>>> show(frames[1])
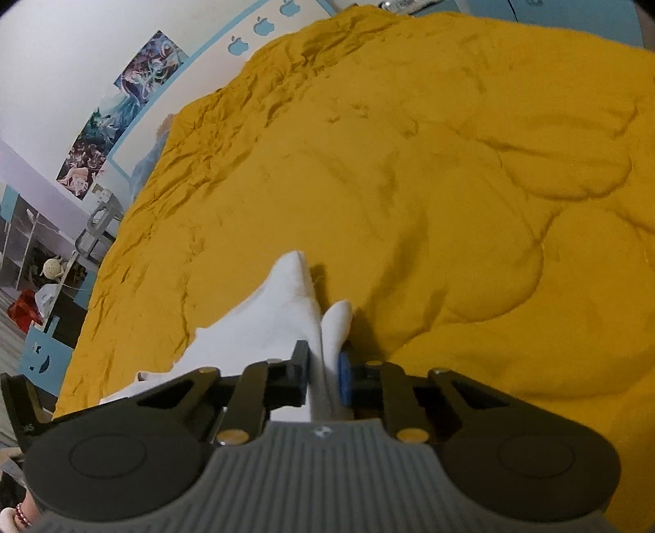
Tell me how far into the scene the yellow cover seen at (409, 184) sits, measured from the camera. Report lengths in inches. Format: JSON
{"answer_in": 8}
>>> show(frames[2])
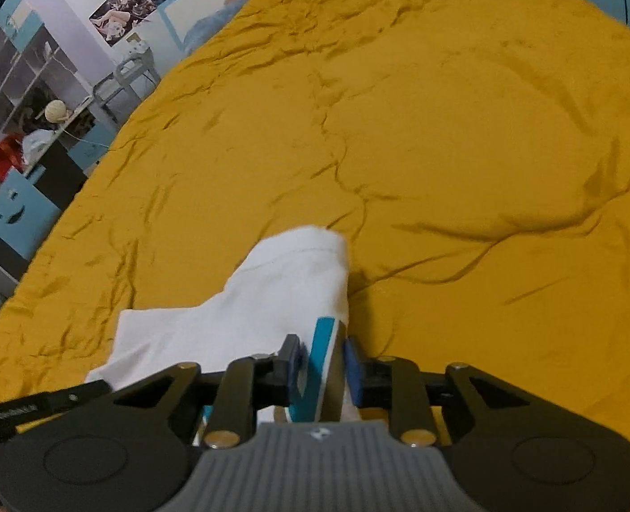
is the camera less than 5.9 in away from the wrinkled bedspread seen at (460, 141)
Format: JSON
{"answer": false}
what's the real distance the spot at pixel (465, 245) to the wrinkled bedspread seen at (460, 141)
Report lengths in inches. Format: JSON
{"answer_in": 5}
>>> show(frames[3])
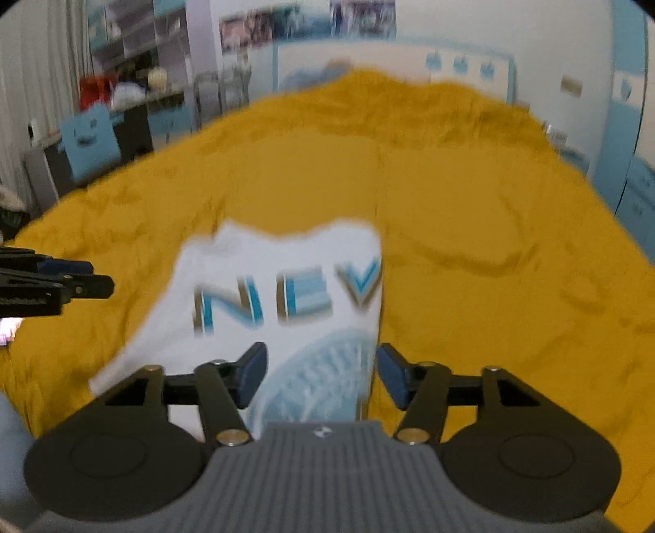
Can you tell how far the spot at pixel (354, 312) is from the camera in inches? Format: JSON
{"answer_in": 11}
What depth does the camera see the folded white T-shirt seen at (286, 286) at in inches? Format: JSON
{"answer_in": 13}
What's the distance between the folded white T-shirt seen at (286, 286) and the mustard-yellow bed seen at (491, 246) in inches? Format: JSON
{"answer_in": 12}
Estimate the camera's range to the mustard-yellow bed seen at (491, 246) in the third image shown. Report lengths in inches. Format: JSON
{"answer_in": 16}
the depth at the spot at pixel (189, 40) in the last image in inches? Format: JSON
{"answer_in": 59}
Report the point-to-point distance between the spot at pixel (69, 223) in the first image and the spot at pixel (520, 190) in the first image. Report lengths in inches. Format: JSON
{"answer_in": 95}
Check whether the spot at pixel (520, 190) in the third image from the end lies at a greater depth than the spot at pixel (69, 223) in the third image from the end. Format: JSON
{"answer": false}
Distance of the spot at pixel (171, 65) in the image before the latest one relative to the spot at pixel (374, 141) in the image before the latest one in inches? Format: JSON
{"answer_in": 73}
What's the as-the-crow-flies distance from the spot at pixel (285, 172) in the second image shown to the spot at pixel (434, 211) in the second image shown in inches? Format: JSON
{"answer_in": 7}
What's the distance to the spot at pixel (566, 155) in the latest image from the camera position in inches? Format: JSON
{"answer_in": 46}
